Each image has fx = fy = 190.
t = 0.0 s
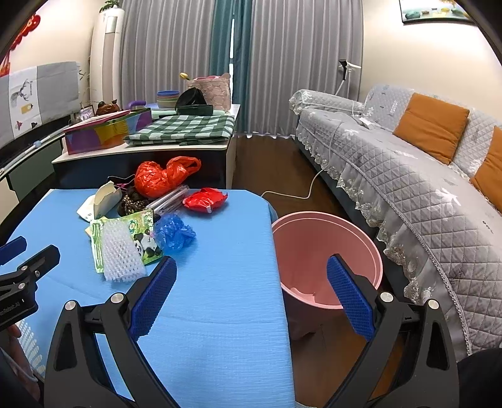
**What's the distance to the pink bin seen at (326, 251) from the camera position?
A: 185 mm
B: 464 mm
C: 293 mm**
B

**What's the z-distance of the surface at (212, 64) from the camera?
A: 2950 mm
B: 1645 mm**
B

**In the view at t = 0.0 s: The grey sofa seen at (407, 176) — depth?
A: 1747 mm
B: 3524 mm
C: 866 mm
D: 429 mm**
D

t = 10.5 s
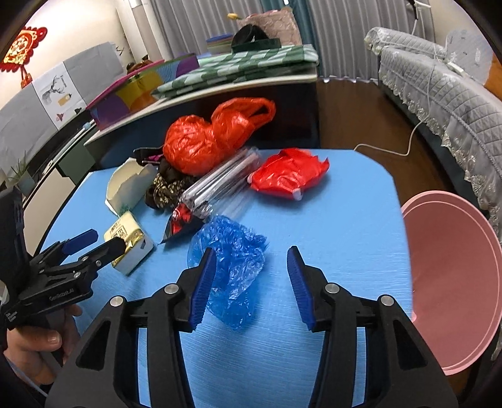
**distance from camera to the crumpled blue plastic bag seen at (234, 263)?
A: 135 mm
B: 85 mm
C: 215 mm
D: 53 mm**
A

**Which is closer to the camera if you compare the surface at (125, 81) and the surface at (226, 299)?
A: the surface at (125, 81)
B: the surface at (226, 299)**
B

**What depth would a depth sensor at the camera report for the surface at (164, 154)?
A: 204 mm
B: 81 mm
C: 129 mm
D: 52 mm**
A

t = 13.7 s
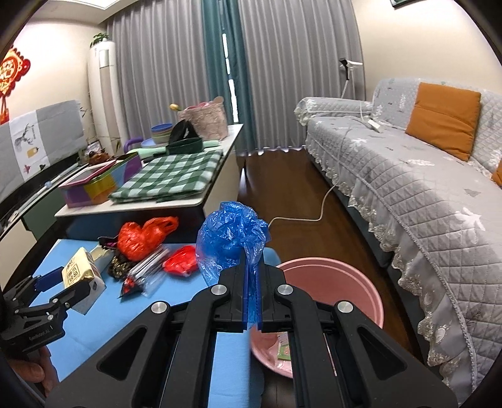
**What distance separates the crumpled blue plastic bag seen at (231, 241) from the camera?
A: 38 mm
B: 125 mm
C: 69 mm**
B

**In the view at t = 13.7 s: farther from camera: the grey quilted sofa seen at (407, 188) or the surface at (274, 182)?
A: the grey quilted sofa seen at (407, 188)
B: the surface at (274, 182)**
B

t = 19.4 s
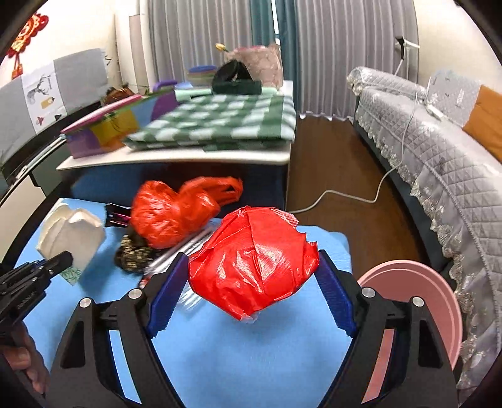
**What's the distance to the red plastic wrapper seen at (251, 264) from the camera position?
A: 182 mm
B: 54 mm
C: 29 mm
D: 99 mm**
D

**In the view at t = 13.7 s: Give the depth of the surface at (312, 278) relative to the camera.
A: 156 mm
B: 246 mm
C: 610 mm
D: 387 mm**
D

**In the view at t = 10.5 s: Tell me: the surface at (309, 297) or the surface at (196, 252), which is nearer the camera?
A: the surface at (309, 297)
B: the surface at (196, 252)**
A

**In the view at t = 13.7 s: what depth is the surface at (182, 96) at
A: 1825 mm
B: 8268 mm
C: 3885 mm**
A

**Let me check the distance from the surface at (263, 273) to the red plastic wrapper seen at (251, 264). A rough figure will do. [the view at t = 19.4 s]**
9 mm

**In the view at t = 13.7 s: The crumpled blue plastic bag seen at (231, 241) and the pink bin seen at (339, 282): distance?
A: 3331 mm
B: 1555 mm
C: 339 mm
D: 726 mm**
C

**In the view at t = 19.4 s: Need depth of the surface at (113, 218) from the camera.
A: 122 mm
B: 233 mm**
B

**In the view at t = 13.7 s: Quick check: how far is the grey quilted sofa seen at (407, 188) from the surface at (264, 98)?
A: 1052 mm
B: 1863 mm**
B

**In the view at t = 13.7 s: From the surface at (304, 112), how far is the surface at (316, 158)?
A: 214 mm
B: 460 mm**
B

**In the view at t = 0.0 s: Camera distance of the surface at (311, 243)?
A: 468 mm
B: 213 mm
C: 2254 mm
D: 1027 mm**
A

